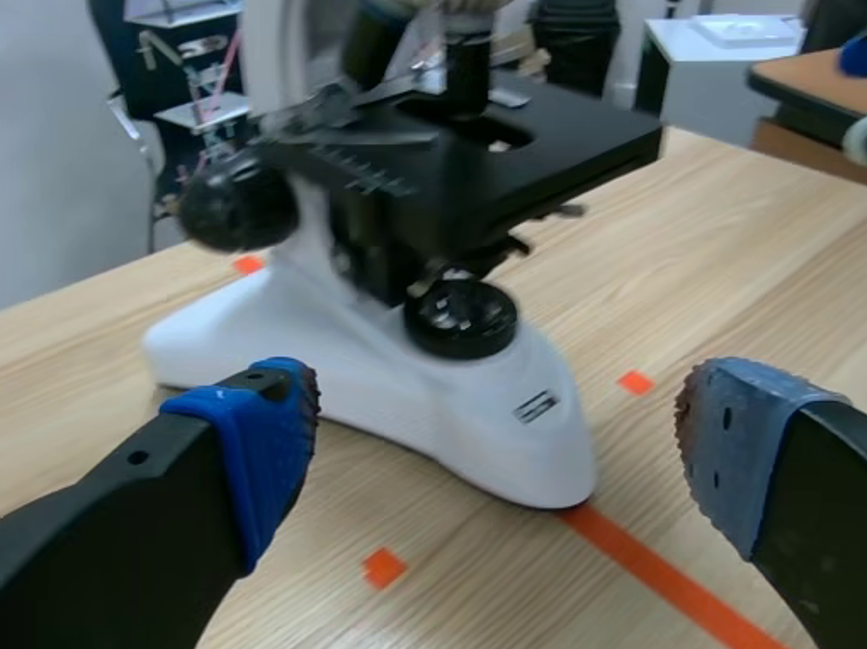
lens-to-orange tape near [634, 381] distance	45.3 centimeters
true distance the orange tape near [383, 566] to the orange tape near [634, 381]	21.6 centimeters
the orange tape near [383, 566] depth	34.7 centimeters
